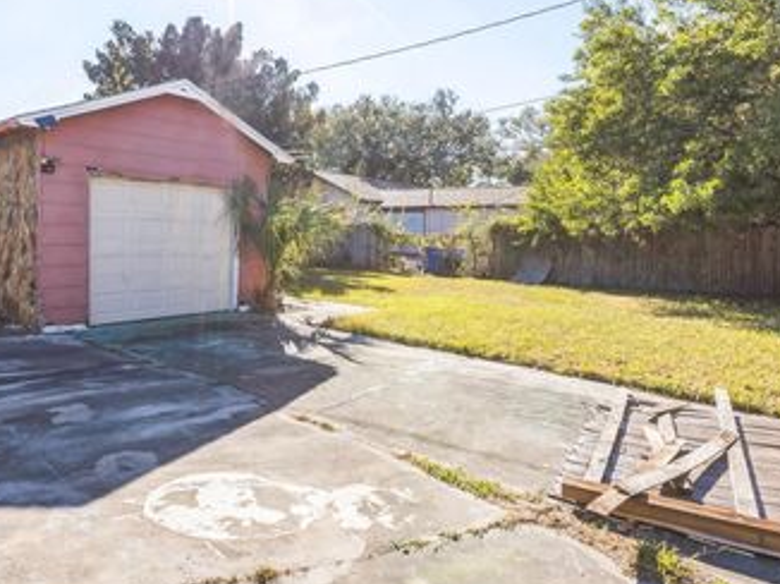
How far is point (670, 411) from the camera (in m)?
5.09
